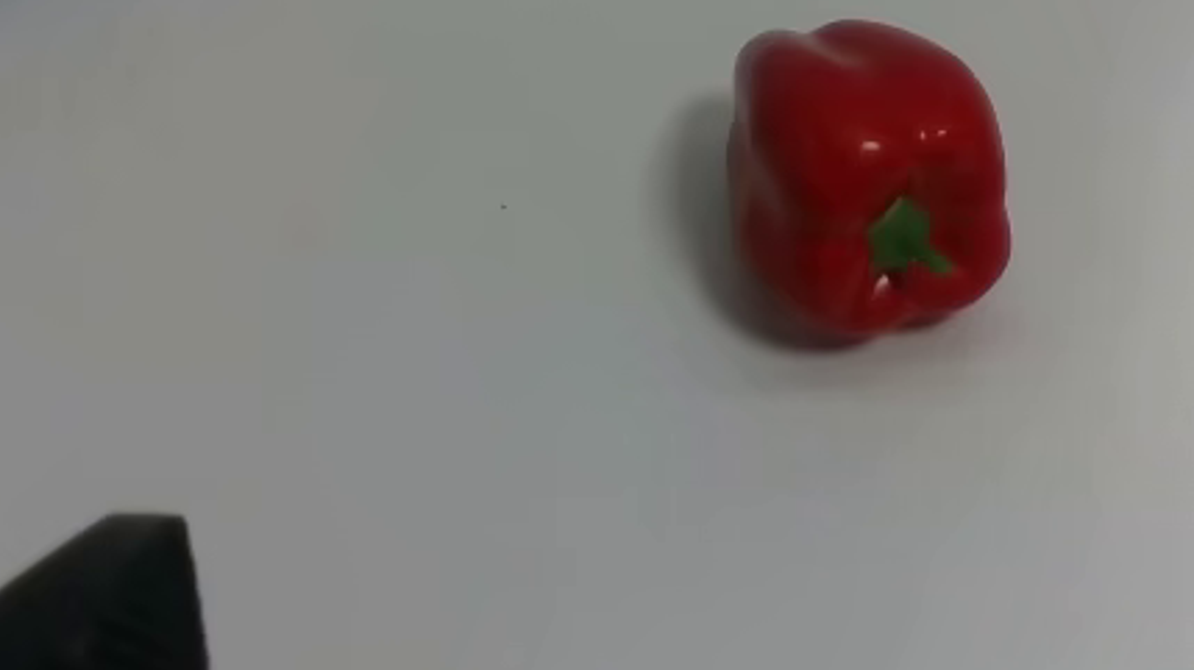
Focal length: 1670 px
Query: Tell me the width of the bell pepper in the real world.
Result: Roughly 7.1 centimeters.
